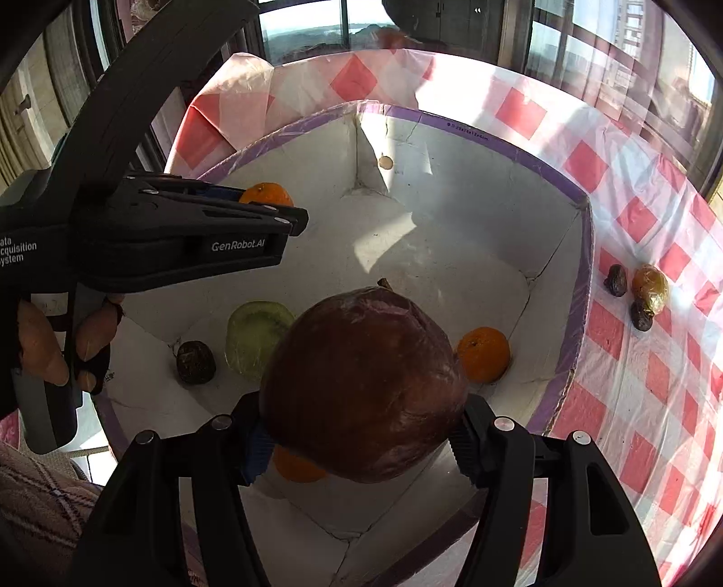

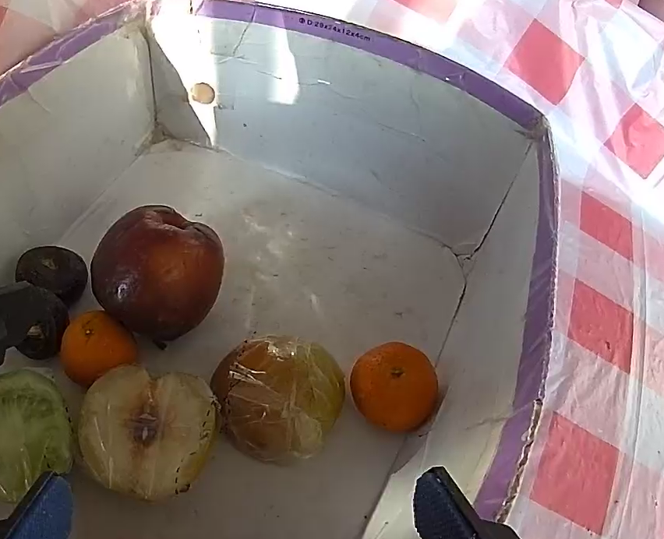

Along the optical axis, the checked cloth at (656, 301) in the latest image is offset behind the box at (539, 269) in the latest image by 16.3 cm.
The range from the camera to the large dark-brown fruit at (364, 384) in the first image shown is 6.0 cm.
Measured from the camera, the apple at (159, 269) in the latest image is 20.2 cm away.
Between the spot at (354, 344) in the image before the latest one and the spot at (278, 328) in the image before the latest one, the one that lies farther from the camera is the spot at (278, 328) in the image before the latest one.
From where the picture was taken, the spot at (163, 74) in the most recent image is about 28.8 cm away.
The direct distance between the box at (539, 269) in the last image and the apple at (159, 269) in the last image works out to 15.5 cm.
